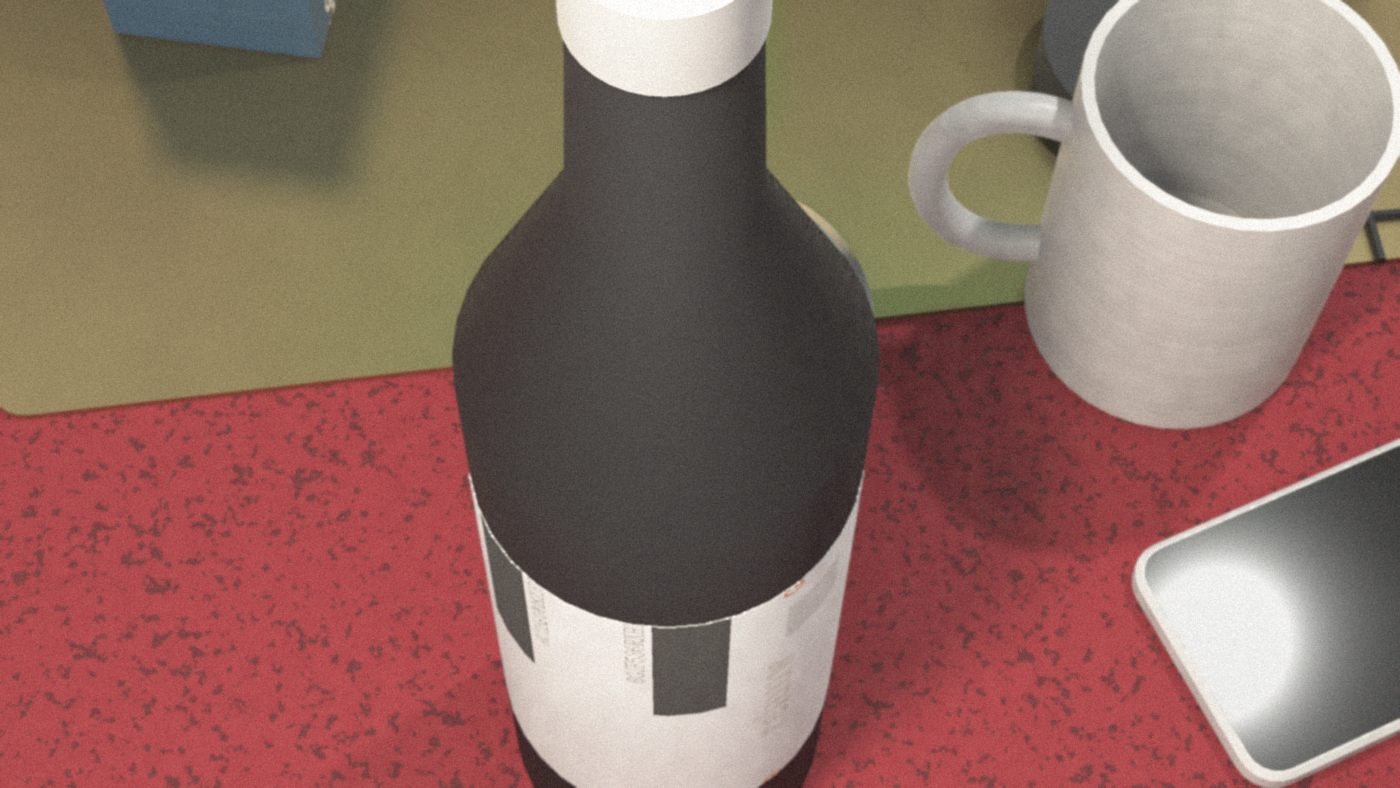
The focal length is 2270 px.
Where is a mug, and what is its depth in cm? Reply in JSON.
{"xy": [1213, 141], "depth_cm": 61.2}
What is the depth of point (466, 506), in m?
0.594
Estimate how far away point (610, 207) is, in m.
0.338
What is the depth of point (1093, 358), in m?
0.590
